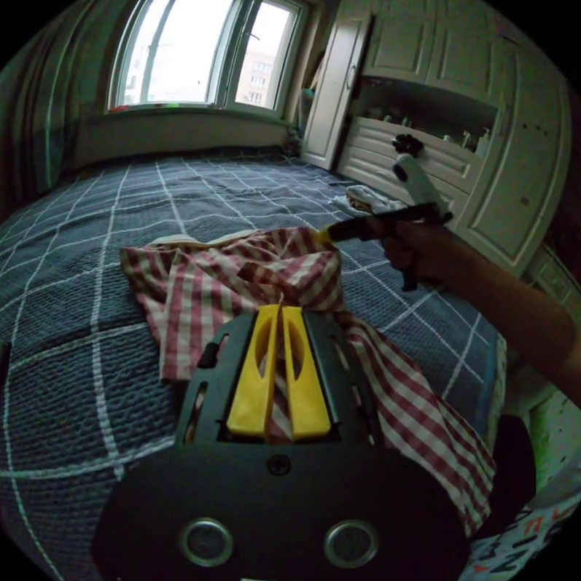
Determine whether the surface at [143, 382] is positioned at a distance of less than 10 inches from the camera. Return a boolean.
true
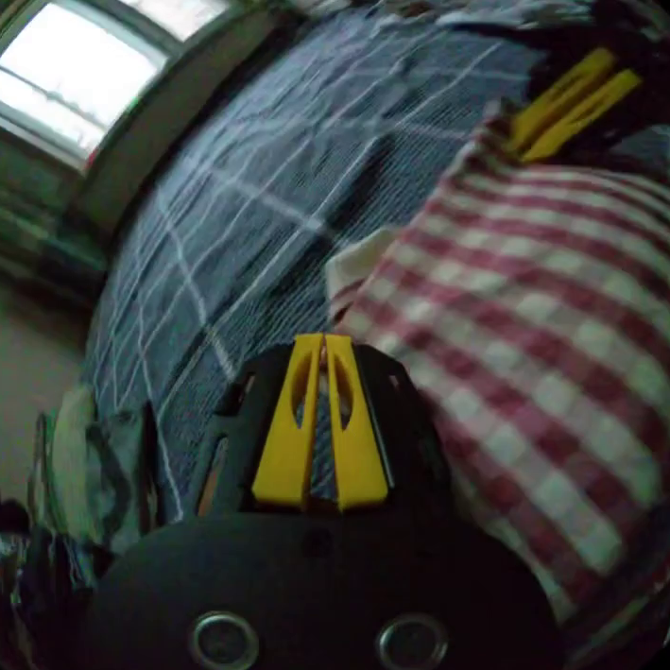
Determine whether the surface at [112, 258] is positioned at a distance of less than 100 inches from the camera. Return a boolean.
true
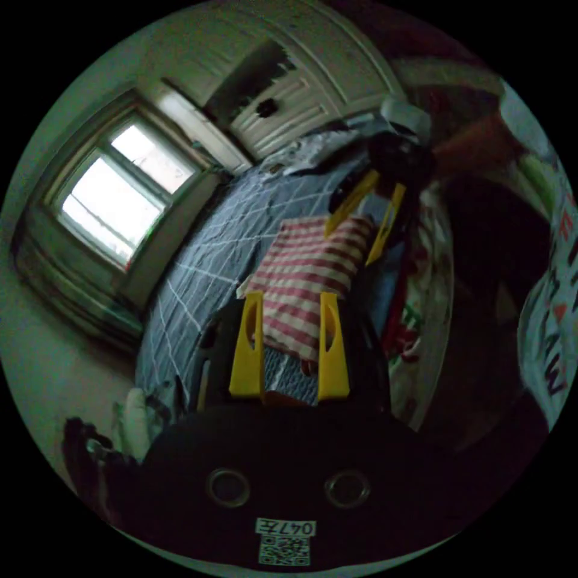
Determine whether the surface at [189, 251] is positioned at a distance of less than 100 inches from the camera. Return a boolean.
true
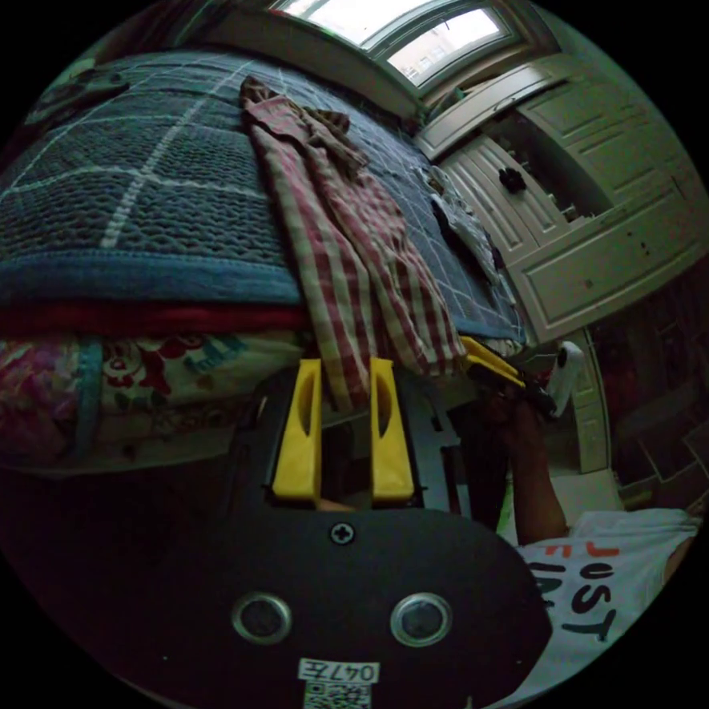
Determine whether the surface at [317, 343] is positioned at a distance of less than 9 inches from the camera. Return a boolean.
true
